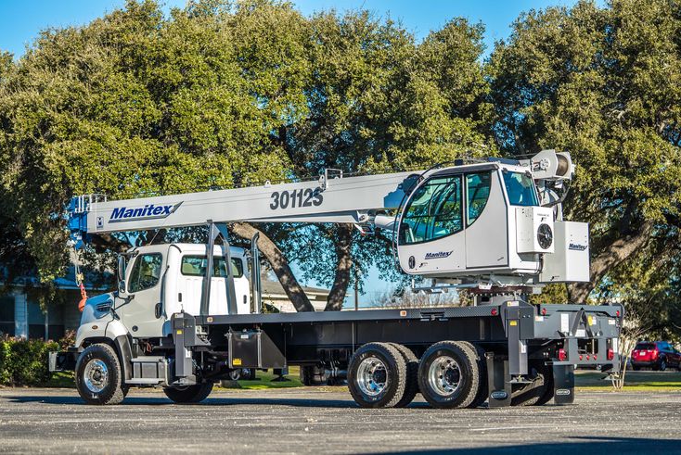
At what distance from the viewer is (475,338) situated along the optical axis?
677 inches

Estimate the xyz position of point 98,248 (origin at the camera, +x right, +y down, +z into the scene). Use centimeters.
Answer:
(-720, 64, 3265)

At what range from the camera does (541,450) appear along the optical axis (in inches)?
386

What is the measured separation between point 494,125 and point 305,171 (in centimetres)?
590

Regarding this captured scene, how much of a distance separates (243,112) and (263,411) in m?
14.8

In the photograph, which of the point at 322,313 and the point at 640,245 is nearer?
the point at 322,313

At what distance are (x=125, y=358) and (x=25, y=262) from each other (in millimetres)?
19189

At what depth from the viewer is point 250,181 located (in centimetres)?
2973

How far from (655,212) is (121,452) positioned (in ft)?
67.5

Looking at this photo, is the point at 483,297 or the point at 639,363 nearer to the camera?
the point at 483,297

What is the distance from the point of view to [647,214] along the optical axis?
28.0 meters

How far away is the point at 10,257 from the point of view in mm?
37495

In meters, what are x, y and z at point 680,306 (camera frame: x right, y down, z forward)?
(17.45, 4.05, 56.23)

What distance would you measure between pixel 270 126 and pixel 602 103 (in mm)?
9253

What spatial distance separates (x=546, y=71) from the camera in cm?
3021

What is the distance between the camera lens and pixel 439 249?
1774 centimetres

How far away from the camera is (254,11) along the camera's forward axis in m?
34.4

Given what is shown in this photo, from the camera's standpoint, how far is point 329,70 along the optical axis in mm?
32625

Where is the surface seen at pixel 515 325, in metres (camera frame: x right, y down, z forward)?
(2.60, 1.46, 16.31)

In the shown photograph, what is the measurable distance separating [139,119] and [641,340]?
1566 inches

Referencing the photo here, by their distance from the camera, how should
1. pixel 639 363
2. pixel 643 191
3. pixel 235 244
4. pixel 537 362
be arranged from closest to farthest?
pixel 537 362 → pixel 643 191 → pixel 235 244 → pixel 639 363

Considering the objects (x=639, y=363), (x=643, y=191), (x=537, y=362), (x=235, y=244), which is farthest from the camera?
(x=639, y=363)
